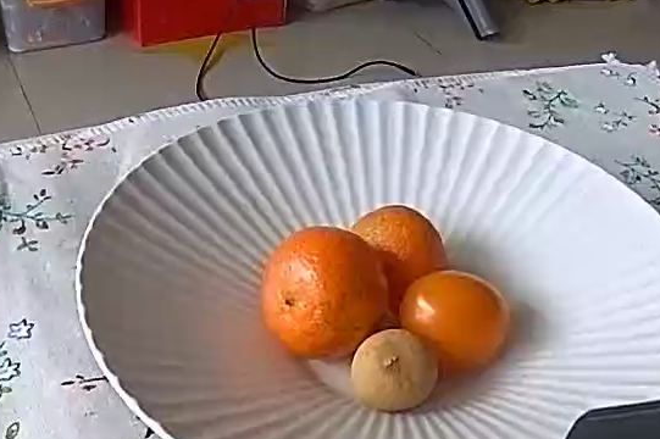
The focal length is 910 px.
What would you say the width of the large orange at (320,279) is?
Options: 18 mm | 39 mm
Answer: 39 mm
How far away from the viewer does the white ribbed plate sit?
Options: 191 mm | 303 mm
Answer: 303 mm
distance from camera to the large orange at (320,279)?
Options: 130 mm | 280 mm
Answer: 280 mm
